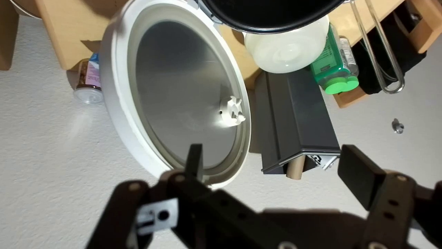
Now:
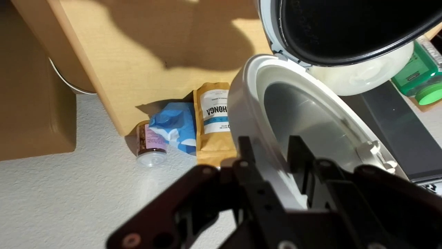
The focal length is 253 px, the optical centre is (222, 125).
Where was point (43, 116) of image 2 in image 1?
out of view
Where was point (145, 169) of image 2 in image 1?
[81, 105]
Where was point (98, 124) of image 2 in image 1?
[40, 52]
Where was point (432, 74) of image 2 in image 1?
[339, 68]
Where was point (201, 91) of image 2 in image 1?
hidden
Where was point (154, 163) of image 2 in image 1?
[92, 100]
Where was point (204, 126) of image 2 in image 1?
hidden
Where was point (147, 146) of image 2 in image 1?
[86, 82]
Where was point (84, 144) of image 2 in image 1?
[20, 69]
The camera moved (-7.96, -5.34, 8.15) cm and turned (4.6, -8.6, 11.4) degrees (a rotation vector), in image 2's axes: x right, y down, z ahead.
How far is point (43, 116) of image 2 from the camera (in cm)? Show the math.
Same point in image 1: out of view, so can't triangulate
Depth by eye ~ 58.9 cm
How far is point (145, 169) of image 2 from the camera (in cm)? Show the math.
Same point in image 1: (81, 105)
Lens distortion: small
Without the rotation = (81, 105) rotated by (-4.6, 8.6, -11.4) degrees = (128, 149)
Disparity in y = 149 - 169 = -20 px
Pixels from centre = 149 - 125 = 24 px
Depth = (focal length * move down - pixels from centre * move ahead) / disparity = (253 * (-5.34) - 24 * 8.15) / (-20) = (-1351.02 - 195.6) / (-20) = -1546.62 / (-20) = 77.3 cm
